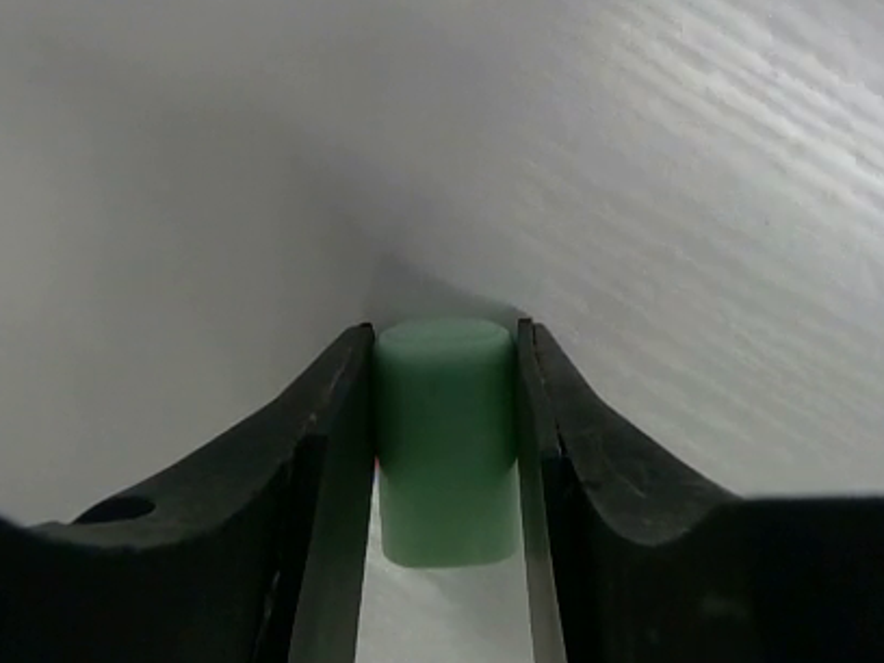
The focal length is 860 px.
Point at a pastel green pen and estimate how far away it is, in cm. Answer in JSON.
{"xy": [443, 371], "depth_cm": 13.5}
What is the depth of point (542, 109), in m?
0.14
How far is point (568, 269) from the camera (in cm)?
14.7
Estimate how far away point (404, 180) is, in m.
0.14
